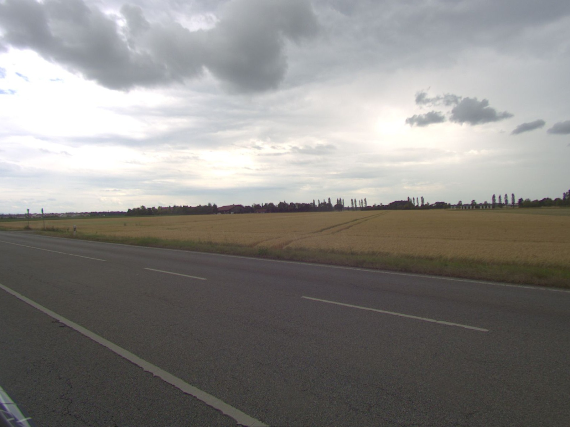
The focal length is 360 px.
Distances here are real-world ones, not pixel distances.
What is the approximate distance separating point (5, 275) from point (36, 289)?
117 inches

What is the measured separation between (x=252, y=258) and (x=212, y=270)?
10.8 ft

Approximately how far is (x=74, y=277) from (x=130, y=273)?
1.33 metres

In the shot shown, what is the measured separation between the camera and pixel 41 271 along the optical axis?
10031mm

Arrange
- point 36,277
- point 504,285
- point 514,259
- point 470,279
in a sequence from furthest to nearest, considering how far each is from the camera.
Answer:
point 514,259 → point 36,277 → point 470,279 → point 504,285

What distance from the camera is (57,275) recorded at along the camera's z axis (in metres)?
9.30

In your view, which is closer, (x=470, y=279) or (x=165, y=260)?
(x=470, y=279)

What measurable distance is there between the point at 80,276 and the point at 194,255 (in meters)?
5.55

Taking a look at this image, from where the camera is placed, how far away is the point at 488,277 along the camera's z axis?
331 inches

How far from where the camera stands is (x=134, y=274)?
9561mm

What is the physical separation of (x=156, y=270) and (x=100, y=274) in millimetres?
1448

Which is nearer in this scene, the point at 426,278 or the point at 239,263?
the point at 426,278

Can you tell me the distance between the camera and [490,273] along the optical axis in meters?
8.73

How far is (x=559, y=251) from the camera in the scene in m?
13.3

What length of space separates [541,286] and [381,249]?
758cm

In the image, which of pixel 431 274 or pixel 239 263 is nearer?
pixel 431 274

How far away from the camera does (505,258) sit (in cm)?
1162

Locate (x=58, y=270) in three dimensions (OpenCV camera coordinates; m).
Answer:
(-6.67, 1.64, 10.35)

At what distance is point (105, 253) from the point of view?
1528 centimetres

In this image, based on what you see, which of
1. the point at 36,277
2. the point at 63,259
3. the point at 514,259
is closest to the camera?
the point at 36,277

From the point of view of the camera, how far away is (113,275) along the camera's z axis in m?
9.40

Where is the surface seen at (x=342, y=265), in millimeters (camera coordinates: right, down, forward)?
(1756, 1553, 10931)

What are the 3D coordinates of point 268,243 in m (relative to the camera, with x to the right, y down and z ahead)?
(-0.92, 1.61, 19.43)
